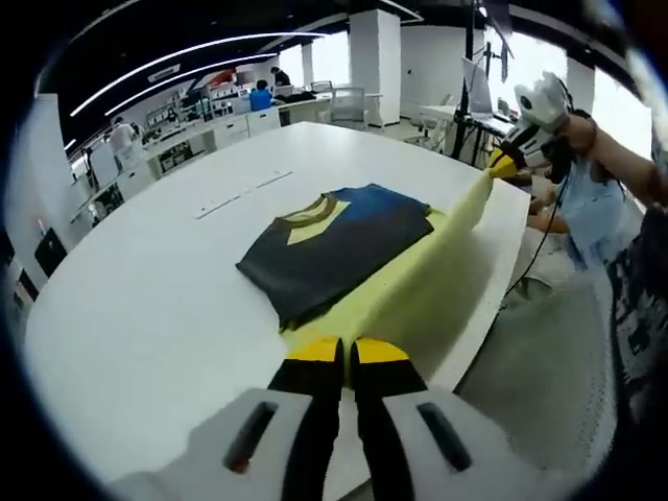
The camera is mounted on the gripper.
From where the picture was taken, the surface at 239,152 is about 80 cm away.
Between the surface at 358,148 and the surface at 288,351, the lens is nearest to the surface at 288,351.
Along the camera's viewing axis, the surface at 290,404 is 6 cm out.
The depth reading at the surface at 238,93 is 386 cm.
